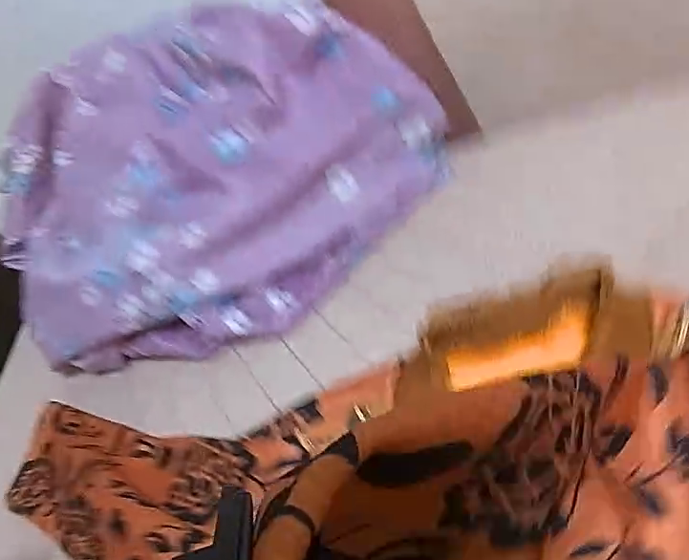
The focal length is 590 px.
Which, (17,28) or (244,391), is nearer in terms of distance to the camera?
(244,391)

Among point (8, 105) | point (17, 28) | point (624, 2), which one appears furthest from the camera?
point (8, 105)

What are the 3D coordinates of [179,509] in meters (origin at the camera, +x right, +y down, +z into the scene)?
(-0.099, 0.139, 0.329)

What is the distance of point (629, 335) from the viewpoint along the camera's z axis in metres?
0.287

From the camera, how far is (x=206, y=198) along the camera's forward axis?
1.532ft

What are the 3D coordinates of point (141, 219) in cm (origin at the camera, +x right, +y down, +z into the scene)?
(-17.1, -5.4, 48.4)

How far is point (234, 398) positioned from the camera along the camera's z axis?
42.5 cm

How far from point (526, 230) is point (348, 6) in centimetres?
26.2

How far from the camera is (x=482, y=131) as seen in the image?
0.507 m

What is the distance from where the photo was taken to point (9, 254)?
0.714 m

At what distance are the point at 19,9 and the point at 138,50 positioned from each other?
1.208ft

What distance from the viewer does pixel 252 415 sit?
40.3 cm

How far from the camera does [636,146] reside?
1.316 feet

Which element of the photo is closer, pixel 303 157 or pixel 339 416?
pixel 339 416

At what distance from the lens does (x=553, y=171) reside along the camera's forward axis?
42.8 centimetres

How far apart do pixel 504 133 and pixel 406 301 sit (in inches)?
7.53

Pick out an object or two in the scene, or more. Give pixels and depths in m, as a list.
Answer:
- purple garment (209,209): 0.452 m

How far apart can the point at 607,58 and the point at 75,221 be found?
0.553 metres
